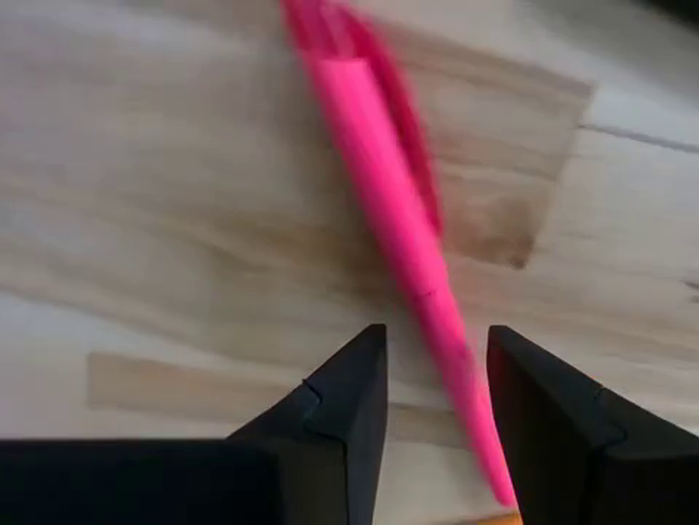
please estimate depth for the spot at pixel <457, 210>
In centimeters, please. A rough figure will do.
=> 11
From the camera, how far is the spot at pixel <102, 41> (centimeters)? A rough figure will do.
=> 9
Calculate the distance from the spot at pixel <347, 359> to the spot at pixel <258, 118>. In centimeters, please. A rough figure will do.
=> 5
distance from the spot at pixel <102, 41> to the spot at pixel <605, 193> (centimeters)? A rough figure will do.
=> 11
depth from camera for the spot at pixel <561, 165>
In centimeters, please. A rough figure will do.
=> 10
